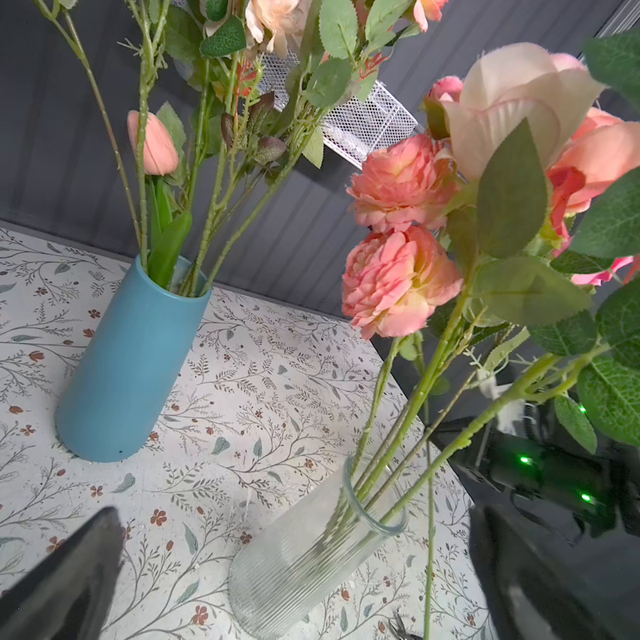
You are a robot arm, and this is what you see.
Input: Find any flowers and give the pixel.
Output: (396, 278)
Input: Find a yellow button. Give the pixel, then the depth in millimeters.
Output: not in frame
